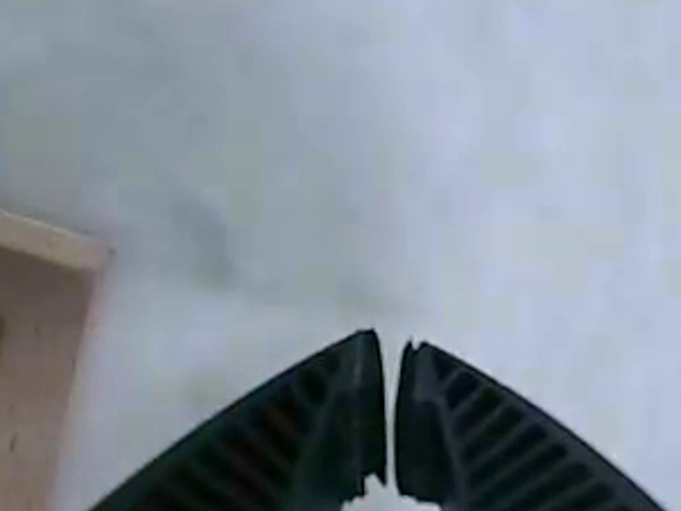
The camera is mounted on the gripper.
Question: What distance separates the surface at (114,19) from the surface at (430,168)? Round it. Reply in plain English.
Answer: 4 cm or so.

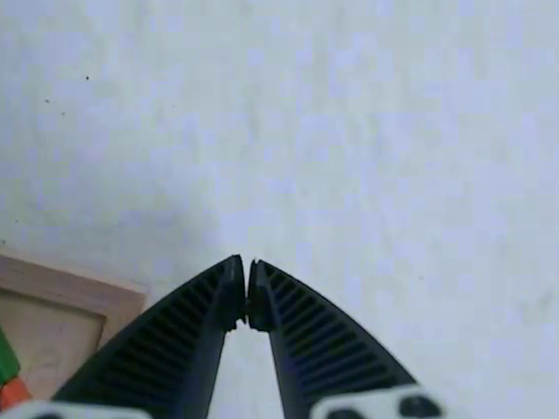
Question: What distance separates the surface at (80,293) from the surface at (33,183)? Round it. Reply in plain English.
Answer: 4 cm or so.

